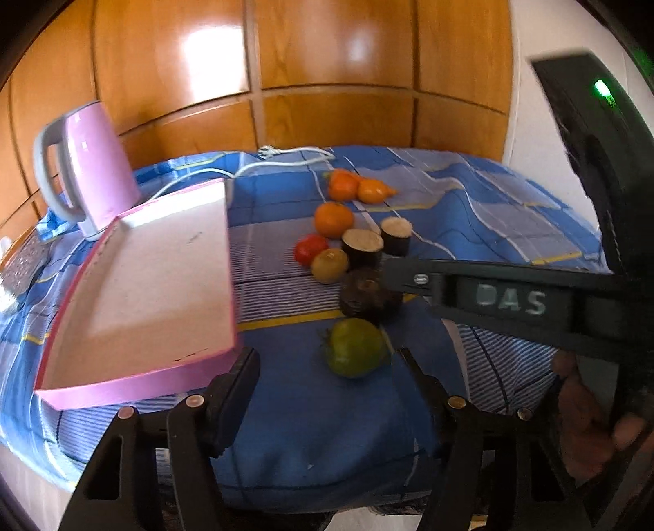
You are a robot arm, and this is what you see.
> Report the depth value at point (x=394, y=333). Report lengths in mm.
About 155 mm.
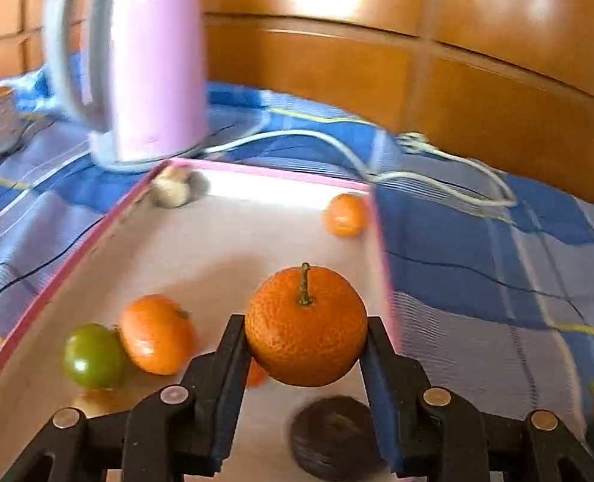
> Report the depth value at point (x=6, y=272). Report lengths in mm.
About 198 mm.
